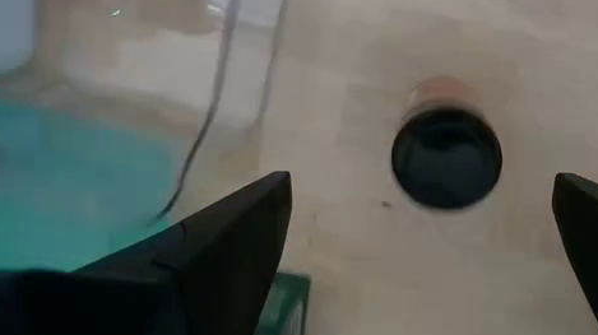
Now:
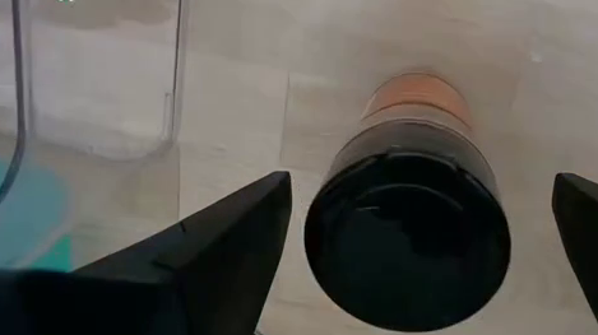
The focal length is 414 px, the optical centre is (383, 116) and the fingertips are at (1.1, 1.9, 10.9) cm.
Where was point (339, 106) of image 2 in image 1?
[382, 101]
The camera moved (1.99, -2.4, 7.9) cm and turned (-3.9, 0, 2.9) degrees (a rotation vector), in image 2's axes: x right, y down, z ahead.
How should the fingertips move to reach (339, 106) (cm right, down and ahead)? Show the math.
Match in image 1: (382, 101)
Lens distortion: small
With the camera's turn undone = (382, 101) rotated by (3.9, 0, -2.9) degrees = (381, 73)
Parallax in x = 381 - 339 = 42 px
Pixels from centre = 381 - 383 = -2 px
Depth = (focal length * move right - pixels from centre * move ahead) / parallax = (414 * 1.99 - (-2) * 7.9) / 42 = (823.86 - (-15.8)) / 42 = 839.66 / 42 = 20.0 cm
Right of the camera = (x - centre x) * depth / focal length = (339 - 383) * 20.0 / 414 = -2.1 cm
Down from the camera = (y - centre y) * depth / focal length = (106 - 116) * 20.0 / 414 = -0.5 cm
Offset = (right, down, depth) - fingertips = (-2.1, -0.5, 20.0) - (1.1, 1.9, 10.9) = (-3.2, -2.4, 9.1) cm
Is that point where the fingertips would close? no
